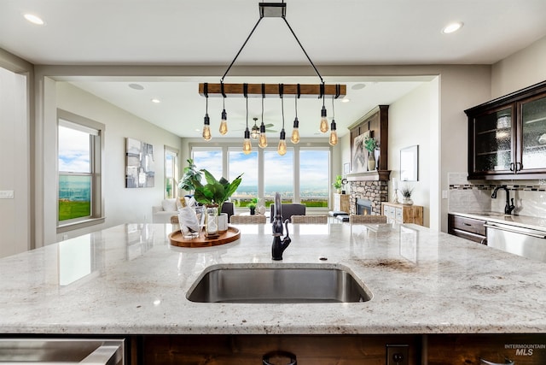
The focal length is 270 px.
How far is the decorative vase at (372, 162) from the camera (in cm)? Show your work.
Edge pixels: (371, 151), (371, 170)
Actual span ≈ 39.8 cm
Apparent span = 170 - 151 = 19 px
Distance from the camera = focal length · actual span / apparent span = 270 · 39.8 / 19 = 565.6 cm
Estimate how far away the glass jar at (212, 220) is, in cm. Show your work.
Edge pixels: (212, 205), (211, 238)
Actual span ≈ 20.4 cm
Apparent span = √((212 - 211)² + (238 - 205)²) = 33 px
Distance from the camera = focal length · actual span / apparent span = 270 · 20.4 / 33 = 166.9 cm
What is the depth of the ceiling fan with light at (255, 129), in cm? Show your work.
Edge pixels: (255, 117), (255, 139)
Actual span ≈ 39.7 cm
Apparent span = 139 - 117 = 22 px
Distance from the camera = focal length · actual span / apparent span = 270 · 39.7 / 22 = 487.2 cm
